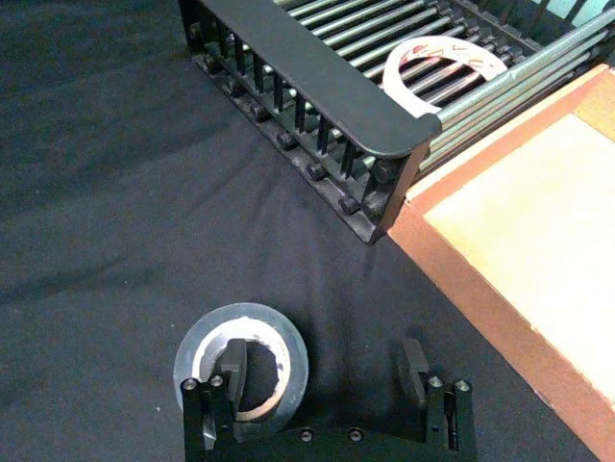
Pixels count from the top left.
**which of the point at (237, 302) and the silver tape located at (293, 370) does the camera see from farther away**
point at (237, 302)

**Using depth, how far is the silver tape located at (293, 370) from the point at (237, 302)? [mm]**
51

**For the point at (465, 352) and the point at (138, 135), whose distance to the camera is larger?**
point at (138, 135)

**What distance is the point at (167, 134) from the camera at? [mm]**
263

